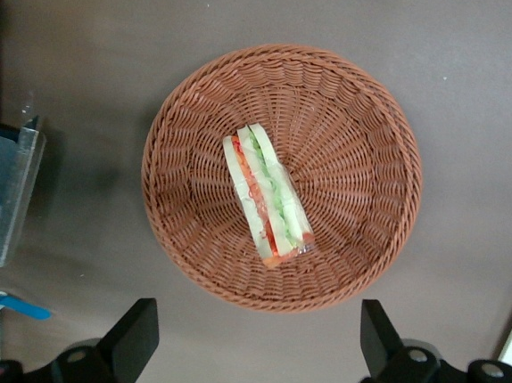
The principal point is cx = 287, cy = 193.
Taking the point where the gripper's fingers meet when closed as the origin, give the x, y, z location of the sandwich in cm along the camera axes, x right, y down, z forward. (-0.8, -4.9, 16.0)
